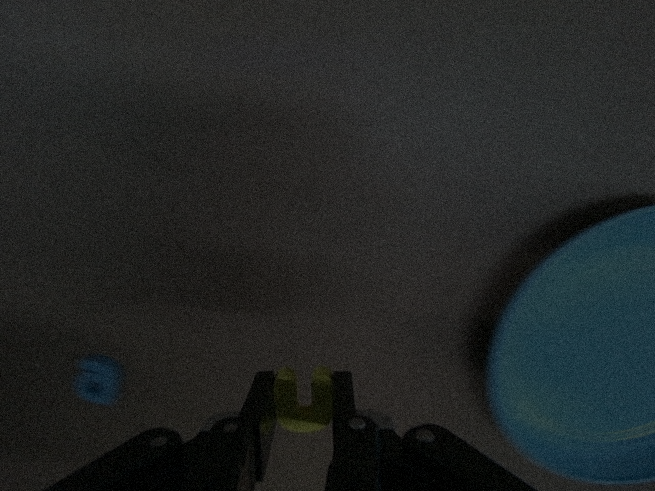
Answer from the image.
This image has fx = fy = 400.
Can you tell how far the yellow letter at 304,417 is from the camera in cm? 15.2cm
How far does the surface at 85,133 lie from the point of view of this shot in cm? 22.2cm
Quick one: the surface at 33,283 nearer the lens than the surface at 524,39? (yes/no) no
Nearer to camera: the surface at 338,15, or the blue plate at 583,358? the surface at 338,15
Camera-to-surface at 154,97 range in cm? 21.8cm
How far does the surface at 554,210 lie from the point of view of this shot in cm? 24.0cm
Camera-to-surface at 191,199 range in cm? 23.5cm
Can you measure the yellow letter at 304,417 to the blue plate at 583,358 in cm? 21.3cm
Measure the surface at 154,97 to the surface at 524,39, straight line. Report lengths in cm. 20.5cm
